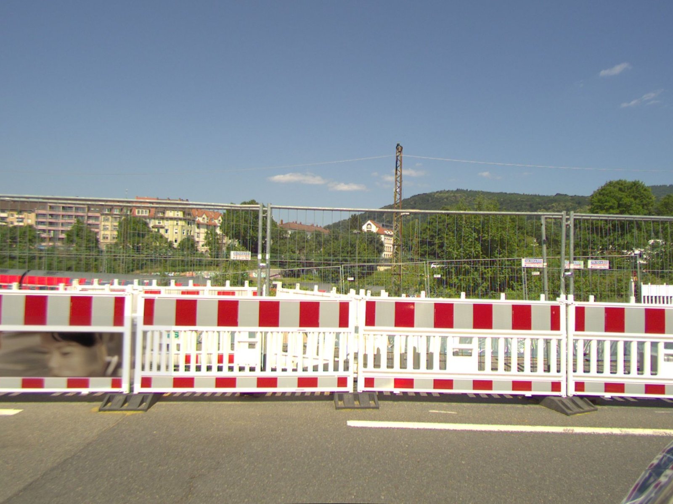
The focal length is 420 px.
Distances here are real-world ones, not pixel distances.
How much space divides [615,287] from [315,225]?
58.4ft

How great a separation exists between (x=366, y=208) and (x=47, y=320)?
3337 millimetres

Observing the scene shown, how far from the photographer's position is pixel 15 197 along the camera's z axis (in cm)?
455

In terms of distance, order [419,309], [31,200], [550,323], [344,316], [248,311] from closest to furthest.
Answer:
[31,200]
[550,323]
[344,316]
[419,309]
[248,311]

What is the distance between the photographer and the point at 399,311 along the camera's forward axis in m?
18.1

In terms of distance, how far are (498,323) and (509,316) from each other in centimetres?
49

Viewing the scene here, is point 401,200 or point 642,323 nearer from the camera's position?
point 642,323

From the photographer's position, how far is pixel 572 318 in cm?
1326

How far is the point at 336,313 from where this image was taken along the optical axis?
61.5ft

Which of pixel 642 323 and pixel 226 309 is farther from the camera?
pixel 226 309

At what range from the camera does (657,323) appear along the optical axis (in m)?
11.7

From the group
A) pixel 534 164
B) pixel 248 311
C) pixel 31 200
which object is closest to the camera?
pixel 31 200

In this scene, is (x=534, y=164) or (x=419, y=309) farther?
(x=534, y=164)

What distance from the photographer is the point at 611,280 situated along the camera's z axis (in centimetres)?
1835

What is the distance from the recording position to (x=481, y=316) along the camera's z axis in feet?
46.7

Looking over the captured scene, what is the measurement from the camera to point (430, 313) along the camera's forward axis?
15483 millimetres

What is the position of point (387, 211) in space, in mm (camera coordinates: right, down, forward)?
(579, -446, 4764)

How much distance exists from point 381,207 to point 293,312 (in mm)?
16836

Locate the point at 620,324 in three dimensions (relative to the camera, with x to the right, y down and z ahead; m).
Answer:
(8.42, 2.08, 12.39)

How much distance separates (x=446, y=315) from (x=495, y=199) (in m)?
9.76

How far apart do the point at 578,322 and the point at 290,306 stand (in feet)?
46.1

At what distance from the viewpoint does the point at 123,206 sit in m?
72.5

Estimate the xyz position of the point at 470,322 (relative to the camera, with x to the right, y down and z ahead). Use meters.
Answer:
(4.57, 2.31, 14.20)
